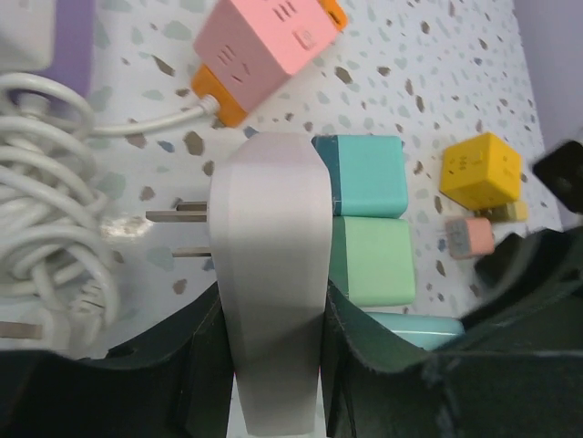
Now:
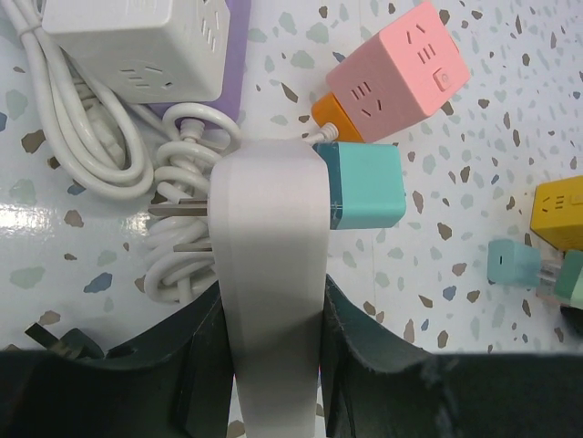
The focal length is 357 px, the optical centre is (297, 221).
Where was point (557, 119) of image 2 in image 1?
[460, 84]
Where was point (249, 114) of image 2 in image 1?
[115, 90]
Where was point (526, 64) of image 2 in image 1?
[425, 32]
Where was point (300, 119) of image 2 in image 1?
[177, 92]
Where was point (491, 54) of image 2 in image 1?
[388, 22]
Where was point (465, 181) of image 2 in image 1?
hidden
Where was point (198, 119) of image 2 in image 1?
[36, 93]
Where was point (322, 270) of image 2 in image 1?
moved
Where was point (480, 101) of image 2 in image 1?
[380, 69]
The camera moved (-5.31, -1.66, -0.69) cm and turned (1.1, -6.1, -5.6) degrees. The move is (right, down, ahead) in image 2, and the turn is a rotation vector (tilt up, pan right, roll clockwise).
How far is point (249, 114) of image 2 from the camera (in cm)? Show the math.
Same point in image 1: (115, 90)
Lens distortion: small
Without the rotation = (115, 90) rotated by (-1.1, 6.1, 5.6) degrees = (174, 89)
Parallax in x = 174 - 249 = -75 px
Pixels from centre = 174 - 297 = -123 px
Depth = (focal length · move right - pixels from centre · move ahead) / parallax = (357 · (-5.31) - (-123) · (-0.69)) / (-75) = (-1895.67 - 84.87) / (-75) = -1980.54 / (-75) = 26.4 cm
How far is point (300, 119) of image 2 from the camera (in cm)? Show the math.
Same point in image 1: (177, 92)
Lens distortion: small
Without the rotation = (177, 92) rotated by (-1.1, 6.1, 5.6) degrees = (231, 94)
Parallax in x = 231 - 300 = -69 px
Pixels from centre = 231 - 297 = -66 px
Depth = (focal length · move right - pixels from centre · move ahead) / parallax = (357 · (-5.31) - (-66) · (-0.69)) / (-69) = (-1895.67 - 45.54) / (-69) = -1941.21 / (-69) = 28.1 cm
